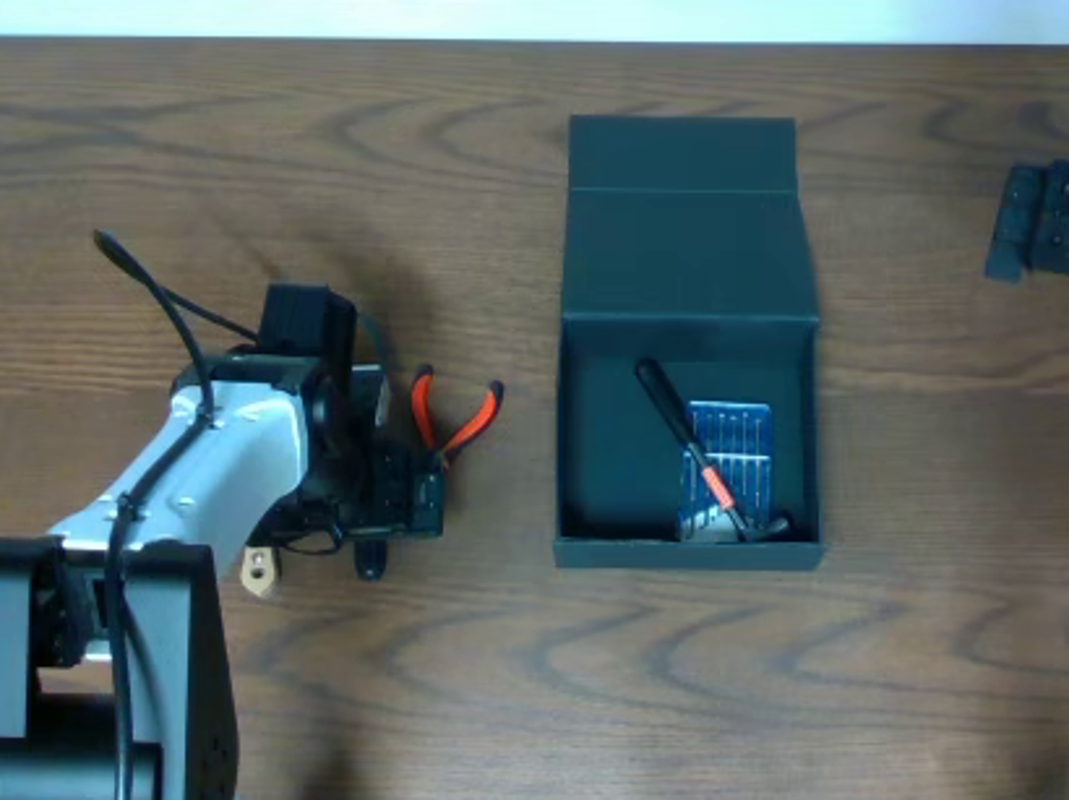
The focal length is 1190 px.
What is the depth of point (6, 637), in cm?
45.5
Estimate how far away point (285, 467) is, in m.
0.628
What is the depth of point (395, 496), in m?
0.824
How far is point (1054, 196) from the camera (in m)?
0.684
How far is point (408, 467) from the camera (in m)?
0.829
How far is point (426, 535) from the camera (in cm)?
83.5
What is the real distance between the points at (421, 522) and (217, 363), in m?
0.219
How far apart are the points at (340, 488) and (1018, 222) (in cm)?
45.2
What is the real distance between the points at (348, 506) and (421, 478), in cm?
6.7
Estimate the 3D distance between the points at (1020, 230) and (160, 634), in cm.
52.1
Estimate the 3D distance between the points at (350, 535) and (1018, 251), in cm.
47.5
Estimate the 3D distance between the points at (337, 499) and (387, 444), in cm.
7.2
